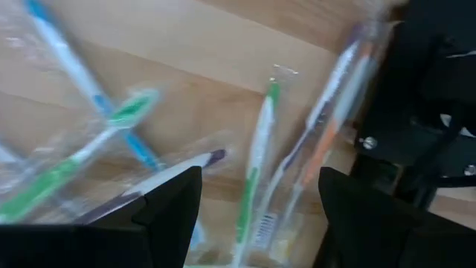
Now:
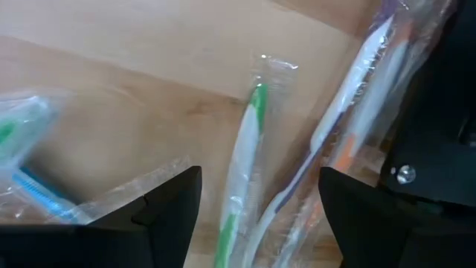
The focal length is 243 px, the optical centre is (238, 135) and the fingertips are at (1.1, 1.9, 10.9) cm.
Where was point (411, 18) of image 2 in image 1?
[370, 41]
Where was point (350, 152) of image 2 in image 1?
[334, 131]
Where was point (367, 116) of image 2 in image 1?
[343, 106]
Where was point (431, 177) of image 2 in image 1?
[388, 146]
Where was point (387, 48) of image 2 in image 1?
[355, 61]
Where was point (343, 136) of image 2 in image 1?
[328, 119]
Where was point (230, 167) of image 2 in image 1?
[254, 137]
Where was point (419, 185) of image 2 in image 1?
[380, 151]
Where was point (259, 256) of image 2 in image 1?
[273, 201]
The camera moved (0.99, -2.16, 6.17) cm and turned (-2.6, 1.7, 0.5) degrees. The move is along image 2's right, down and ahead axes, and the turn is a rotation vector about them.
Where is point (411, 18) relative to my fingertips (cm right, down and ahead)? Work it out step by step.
Same point in image 1: (370, 41)
Lens distortion: small
Corrected for the turn = (370, 41) rotated by (2.6, -1.7, -0.5) degrees = (362, 29)
Parallax in x = 362 - 411 = -49 px
Pixels from centre = 362 - 238 = 124 px
Depth = (focal length · move right - pixels from centre · move ahead) / parallax = (243 · 0.99 - 124 · 6.17) / (-49) = (240.57 - 765.08) / (-49) = -524.51 / (-49) = 10.7 cm
Right of the camera = (x - centre x) · depth / focal length = (411 - 238) · 10.7 / 243 = 7.6 cm
Down from the camera = (y - centre y) · depth / focal length = (18 - 135) · 10.7 / 243 = -5.2 cm
From the fingertips = (right, down, depth) - fingertips = (7.6, -5.2, 10.7) - (1.1, 1.9, 10.9) = (6.5, -7.1, -0.2) cm
Between the fingers? no
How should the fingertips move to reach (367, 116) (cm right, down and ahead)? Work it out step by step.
Same point in image 1: (343, 106)
Lens distortion: small
Corrected for the turn = (343, 106) rotated by (2.6, -1.7, -0.5) degrees = (335, 94)
Parallax in x = 335 - 367 = -32 px
Pixels from centre = 335 - 238 = 97 px
Depth = (focal length · move right - pixels from centre · move ahead) / parallax = (243 · 0.99 - 97 · 6.17) / (-32) = (240.57 - 598.49) / (-32) = -357.92 / (-32) = 11.2 cm
Right of the camera = (x - centre x) · depth / focal length = (367 - 238) · 11.2 / 243 = 5.9 cm
Down from the camera = (y - centre y) · depth / focal length = (116 - 135) · 11.2 / 243 = -0.9 cm
From the fingertips = (right, down, depth) - fingertips = (5.9, -0.9, 11.2) - (1.1, 1.9, 10.9) = (4.8, -2.8, 0.3) cm
Between the fingers? no
